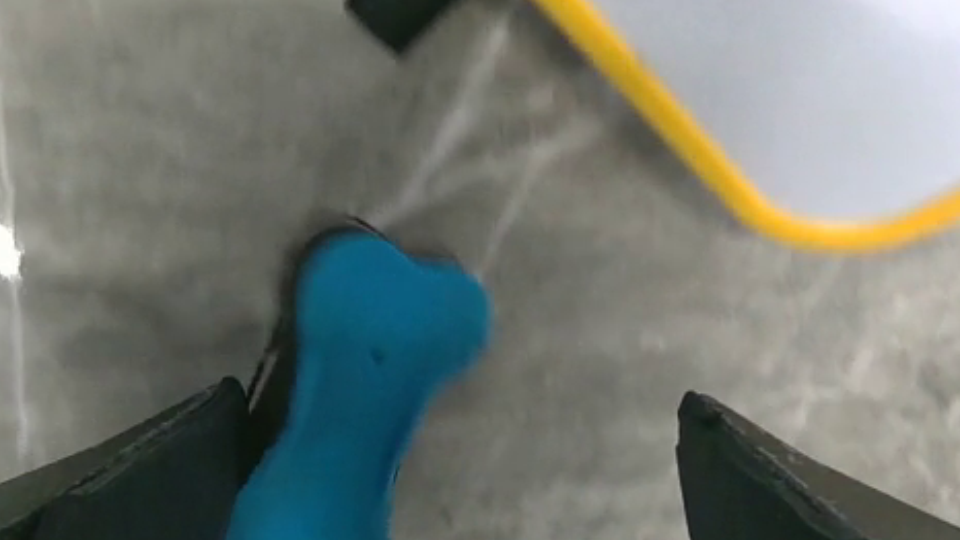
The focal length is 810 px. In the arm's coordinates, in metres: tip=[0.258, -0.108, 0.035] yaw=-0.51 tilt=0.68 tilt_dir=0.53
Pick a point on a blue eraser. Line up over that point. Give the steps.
Blue eraser: pixel (392, 322)
Spot straight below the gripper: (446, 392)
Offset right in the image ≈ -0.011 m
Offset up in the image ≈ 0.016 m
Image right, in the arm's axes = (cos(yaw), sin(yaw)) = (cos(-0.51), sin(-0.51)) = (0.873, -0.488)
Image up, in the arm's axes = (-sin(yaw), cos(yaw)) = (0.488, 0.873)
Move = offset right × image right + offset up × image up = -0.011 × (0.873, -0.488) + 0.016 × (0.488, 0.873) = (-0.002, 0.019) m
Target = tip + move = (0.258, -0.108) + (-0.002, 0.019) = (0.256, -0.089) m
Distance to move = √((-0.002)² + 0.019²) = 0.019 m
Lined up before moving (within 0.02 m)? 0.019 < 0.02, so yes
